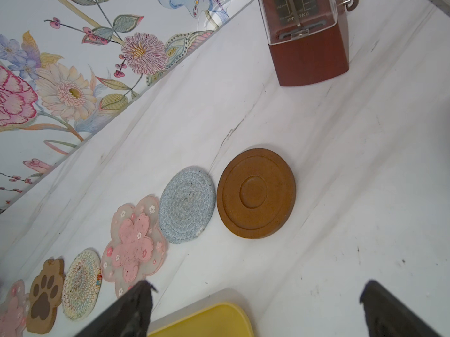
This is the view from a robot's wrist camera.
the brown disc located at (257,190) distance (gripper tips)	18.2 cm
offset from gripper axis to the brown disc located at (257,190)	right: 0.7 cm and down: 5.6 cm
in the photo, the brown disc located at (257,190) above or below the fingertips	above
